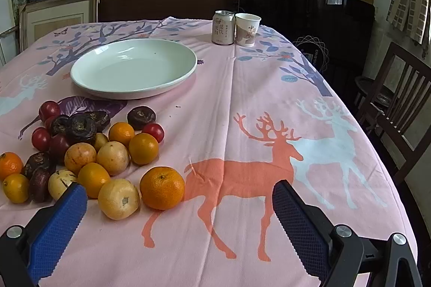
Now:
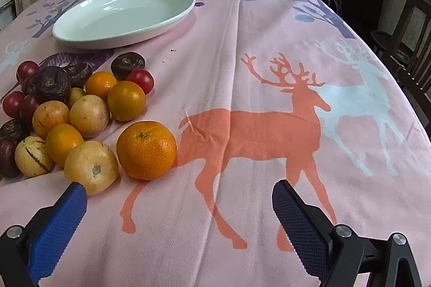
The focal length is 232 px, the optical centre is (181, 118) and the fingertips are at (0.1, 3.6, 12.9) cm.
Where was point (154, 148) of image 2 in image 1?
[171, 187]
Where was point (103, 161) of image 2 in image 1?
[131, 195]
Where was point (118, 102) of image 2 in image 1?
[138, 149]
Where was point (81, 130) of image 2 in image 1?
[108, 169]
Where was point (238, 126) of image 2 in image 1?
[230, 172]
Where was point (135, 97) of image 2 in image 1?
[151, 146]
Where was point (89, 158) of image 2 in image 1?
[120, 191]
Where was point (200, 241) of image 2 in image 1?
[202, 253]
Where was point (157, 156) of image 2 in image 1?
[173, 193]
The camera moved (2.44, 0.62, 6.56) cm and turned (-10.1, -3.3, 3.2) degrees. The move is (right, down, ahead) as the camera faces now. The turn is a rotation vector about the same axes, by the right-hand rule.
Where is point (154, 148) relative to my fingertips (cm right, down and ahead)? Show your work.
Match in image 1: (171, 187)
Lens distortion: small
Corrected for the turn = (171, 187) rotated by (10.1, 3.3, -3.2) degrees = (187, 144)
Parallax in x = 187 - 154 = 33 px
Pixels from centre = 187 - 181 = 6 px
Depth = (focal length · move right - pixels from centre · move ahead) / parallax = (232 · 2.44 - 6 · 6.56) / 33 = (566.08 - 39.36) / 33 = 526.72 / 33 = 16.0 cm
Right of the camera = (x - centre x) · depth / focal length = (154 - 181) · 16.0 / 232 = -1.9 cm
Down from the camera = (y - centre y) · depth / focal length = (148 - 118) · 16.0 / 232 = 2.1 cm
From the fingertips = (right, down, depth) - fingertips = (-1.9, 2.1, 16.0) - (0.1, 3.6, 12.9) = (-2.0, -1.5, 3.1) cm
Would the fingertips close on that exact spot? no
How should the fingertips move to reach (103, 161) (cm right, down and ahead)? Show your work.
Match in image 1: (131, 195)
Lens distortion: small
Corrected for the turn = (131, 195) rotated by (10.1, 3.3, -3.2) degrees = (150, 153)
Parallax in x = 150 - 103 = 47 px
Pixels from centre = 150 - 181 = -31 px
Depth = (focal length · move right - pixels from centre · move ahead) / parallax = (232 · 2.44 - (-31) · 6.56) / 47 = (566.08 - (-203.36)) / 47 = 769.44 / 47 = 16.4 cm
Right of the camera ≈ -5.8 cm
Down from the camera ≈ 3.2 cm
From the fingertips = (right, down, depth) - fingertips = (-5.8, 3.2, 16.4) - (0.1, 3.6, 12.9) = (-5.9, -0.4, 3.5) cm
Would the fingertips close on that exact spot? no
